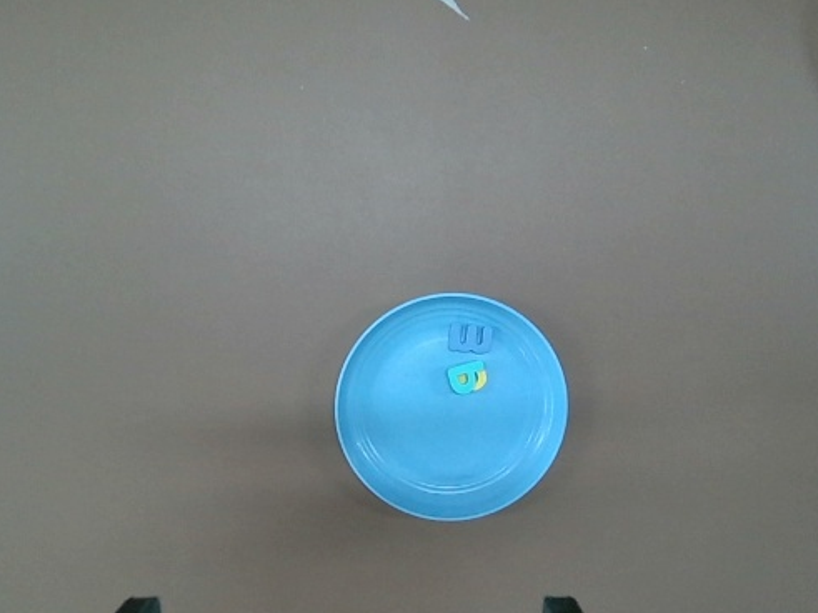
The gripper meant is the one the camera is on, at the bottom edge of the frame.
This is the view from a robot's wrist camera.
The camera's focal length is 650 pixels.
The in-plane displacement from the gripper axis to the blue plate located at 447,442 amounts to 5.6cm right and 4.0cm down.
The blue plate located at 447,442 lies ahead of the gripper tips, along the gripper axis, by 40.6cm.
